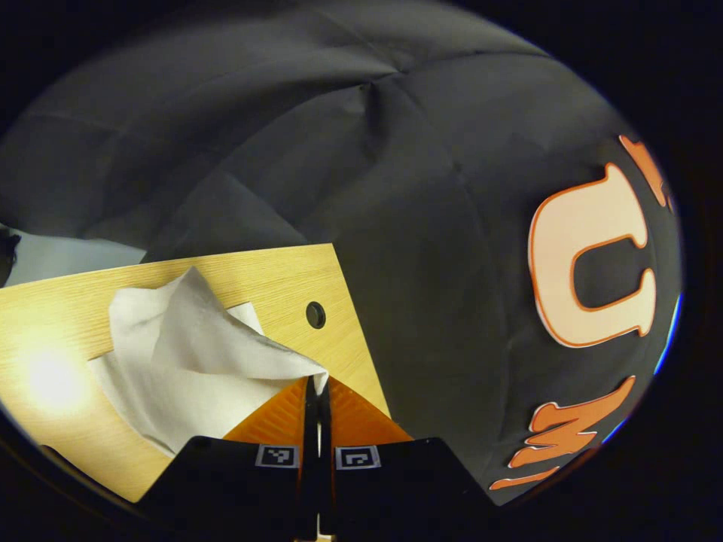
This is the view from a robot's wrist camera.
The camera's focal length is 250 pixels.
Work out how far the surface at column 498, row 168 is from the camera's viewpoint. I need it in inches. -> Around 13in.
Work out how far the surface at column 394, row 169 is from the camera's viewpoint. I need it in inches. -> Around 16in.
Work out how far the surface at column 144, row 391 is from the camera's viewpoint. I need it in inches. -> Around 6in.
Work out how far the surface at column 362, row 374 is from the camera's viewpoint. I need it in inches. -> Around 20in.
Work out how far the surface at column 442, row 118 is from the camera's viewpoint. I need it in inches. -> Around 13in.
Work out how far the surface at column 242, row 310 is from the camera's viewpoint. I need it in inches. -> Around 13in.
